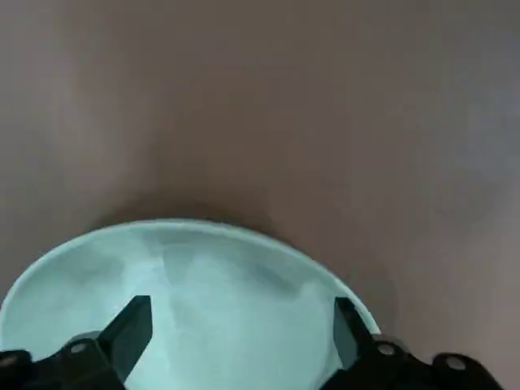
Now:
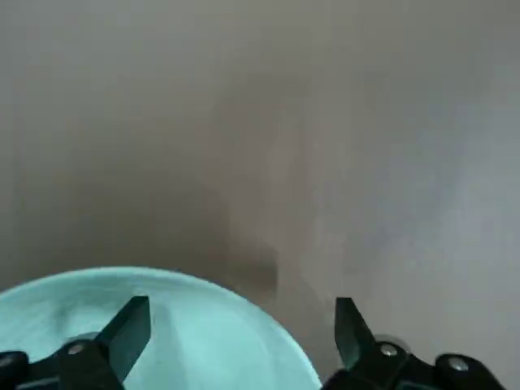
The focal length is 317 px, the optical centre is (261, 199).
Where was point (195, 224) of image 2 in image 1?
out of view
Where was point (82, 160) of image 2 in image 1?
out of view
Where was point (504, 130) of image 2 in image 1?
out of view
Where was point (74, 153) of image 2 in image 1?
out of view
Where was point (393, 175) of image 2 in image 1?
out of view
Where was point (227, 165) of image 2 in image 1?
out of view
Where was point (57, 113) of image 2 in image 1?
out of view
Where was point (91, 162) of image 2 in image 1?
out of view
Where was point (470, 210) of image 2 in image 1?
out of view
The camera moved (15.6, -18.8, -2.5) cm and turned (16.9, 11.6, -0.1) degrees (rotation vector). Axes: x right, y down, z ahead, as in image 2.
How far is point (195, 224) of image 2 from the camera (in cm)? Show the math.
In image 1: out of view, so can't triangulate
Depth ≈ 15.3 cm
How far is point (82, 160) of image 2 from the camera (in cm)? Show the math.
In image 1: out of view, so can't triangulate
Depth ≈ 13.9 cm
